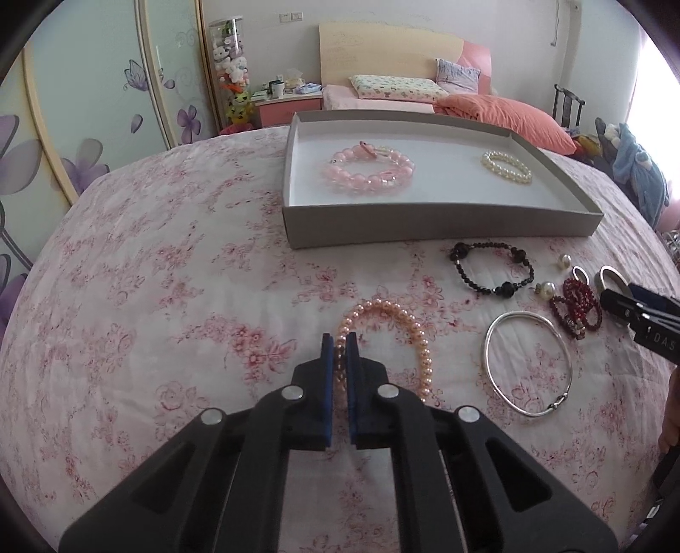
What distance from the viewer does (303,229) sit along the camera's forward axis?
0.156m

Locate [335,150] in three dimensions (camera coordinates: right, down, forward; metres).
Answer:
(-0.003, -0.136, 0.258)

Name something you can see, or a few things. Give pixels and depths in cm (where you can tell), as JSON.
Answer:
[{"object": "pink bead bracelet", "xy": [369, 169]}, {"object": "grey tray", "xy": [425, 219], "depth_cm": 15.7}, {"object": "white pearl bracelet", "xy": [505, 167]}, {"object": "black bead bracelet", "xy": [493, 265]}, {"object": "pink pearl bracelet", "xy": [407, 327]}, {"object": "thin silver bangle", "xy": [529, 365]}]

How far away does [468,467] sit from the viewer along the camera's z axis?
0.045m

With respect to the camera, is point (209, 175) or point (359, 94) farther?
point (359, 94)

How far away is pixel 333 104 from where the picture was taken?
1318 millimetres

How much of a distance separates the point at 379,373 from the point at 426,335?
56 mm

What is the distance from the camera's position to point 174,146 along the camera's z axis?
1106mm

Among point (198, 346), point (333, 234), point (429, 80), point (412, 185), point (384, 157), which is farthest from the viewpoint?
point (429, 80)

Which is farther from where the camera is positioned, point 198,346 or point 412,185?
point 412,185

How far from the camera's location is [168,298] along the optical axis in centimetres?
14.6

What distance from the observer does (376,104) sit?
1283 millimetres

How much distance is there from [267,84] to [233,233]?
2076 millimetres

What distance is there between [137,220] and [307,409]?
0.256 metres

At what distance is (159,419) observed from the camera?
0.099 meters

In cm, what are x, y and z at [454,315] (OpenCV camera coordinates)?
(6.6, 2.2, 13.9)

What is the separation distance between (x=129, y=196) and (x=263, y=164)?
0.184m

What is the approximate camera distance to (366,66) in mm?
1489
